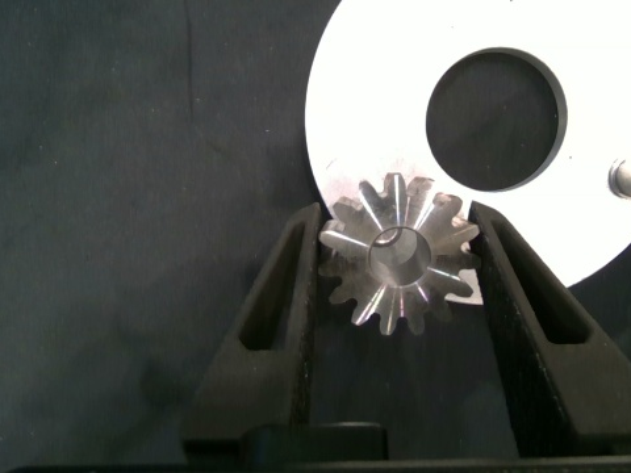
### Need depth of the white carrier disc near column 366, row 91 from the camera.
147mm

### How far is pixel column 567, row 158 from me, looking through this camera?
143mm

### Please tell me the depth of pixel column 546, row 318 as seen from the camera.
85mm

### So which is further, the silver planetary gear near column 400, row 260 or pixel column 446, row 142?
Pixel column 446, row 142

### Which of the two, pixel column 285, row 251 or pixel column 155, row 160, is further from the camera?
Pixel column 155, row 160

### Any idea how far the silver planetary gear near column 400, row 260 is from the white carrier disc near column 366, row 91?
70mm

### What's the range from the camera to pixel column 312, row 221?
111mm

### Checking: how far is pixel column 205, row 417 from my camera right now?
67mm

